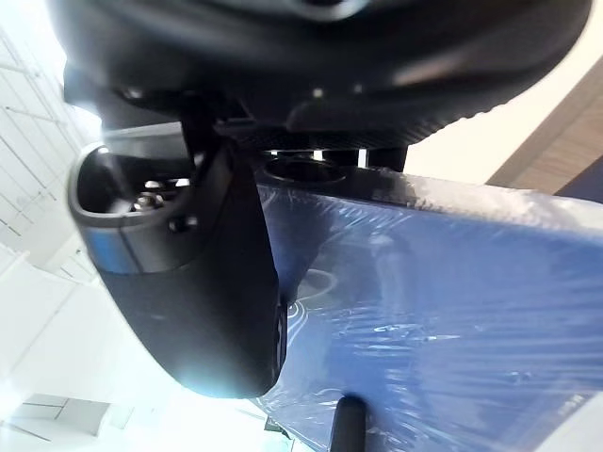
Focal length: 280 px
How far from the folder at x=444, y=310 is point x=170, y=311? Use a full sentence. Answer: The Euclidean distance from point x=170, y=311 to the folder at x=444, y=310 measures 7.6 cm.
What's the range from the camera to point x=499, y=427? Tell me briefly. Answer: The z-distance from the camera to point x=499, y=427 is 10.0 cm.
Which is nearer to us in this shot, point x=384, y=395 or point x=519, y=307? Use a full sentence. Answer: Of point x=384, y=395 and point x=519, y=307, the lower depth value goes to point x=519, y=307.
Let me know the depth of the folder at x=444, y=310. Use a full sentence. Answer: The distance from the camera to the folder at x=444, y=310 comes out to 8.7 cm.
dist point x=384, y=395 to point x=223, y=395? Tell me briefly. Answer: The distance separating point x=384, y=395 and point x=223, y=395 is roughly 6.6 cm.
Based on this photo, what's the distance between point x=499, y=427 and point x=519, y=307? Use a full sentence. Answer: The vector from point x=499, y=427 to point x=519, y=307 has a length of 5.4 cm.
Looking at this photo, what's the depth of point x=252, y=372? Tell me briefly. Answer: The camera sees point x=252, y=372 at a depth of 8.0 cm.
